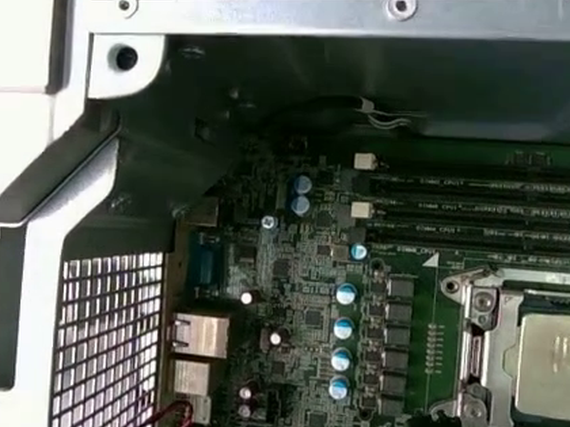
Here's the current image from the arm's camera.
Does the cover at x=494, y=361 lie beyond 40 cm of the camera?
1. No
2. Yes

1. No

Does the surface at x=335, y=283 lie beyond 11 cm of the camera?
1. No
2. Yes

2. Yes

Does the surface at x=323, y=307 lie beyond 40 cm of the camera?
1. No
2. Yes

1. No

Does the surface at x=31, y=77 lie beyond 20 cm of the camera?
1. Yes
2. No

2. No

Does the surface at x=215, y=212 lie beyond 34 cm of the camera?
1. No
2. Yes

1. No

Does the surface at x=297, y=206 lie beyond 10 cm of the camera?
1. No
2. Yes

2. Yes

